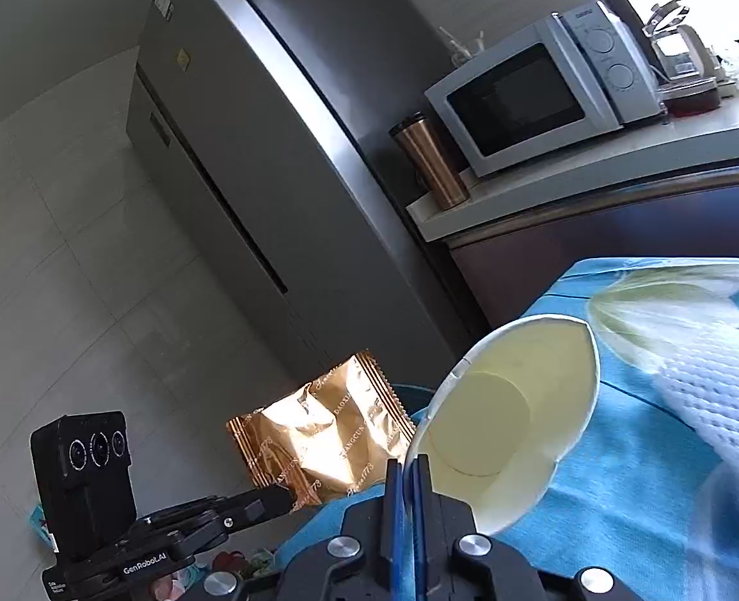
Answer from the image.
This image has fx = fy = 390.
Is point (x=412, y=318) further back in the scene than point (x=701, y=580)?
yep
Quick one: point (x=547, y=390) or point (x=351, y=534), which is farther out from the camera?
That would be point (x=547, y=390).
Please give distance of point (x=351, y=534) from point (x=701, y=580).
roughly 151 millimetres
